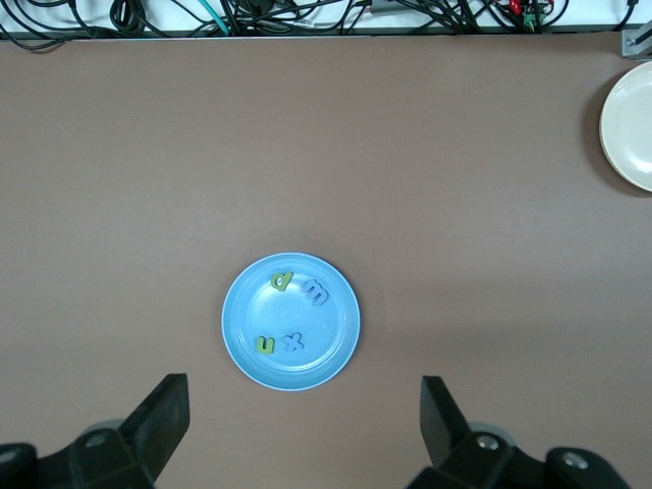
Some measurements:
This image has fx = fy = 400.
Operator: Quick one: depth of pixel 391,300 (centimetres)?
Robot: 59.3
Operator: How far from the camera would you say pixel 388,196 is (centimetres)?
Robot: 59.7
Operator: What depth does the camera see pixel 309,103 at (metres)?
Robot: 0.600
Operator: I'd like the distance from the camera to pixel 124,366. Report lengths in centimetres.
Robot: 59.4
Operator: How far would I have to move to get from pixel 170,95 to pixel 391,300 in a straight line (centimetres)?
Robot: 45.9
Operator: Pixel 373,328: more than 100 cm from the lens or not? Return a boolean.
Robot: False
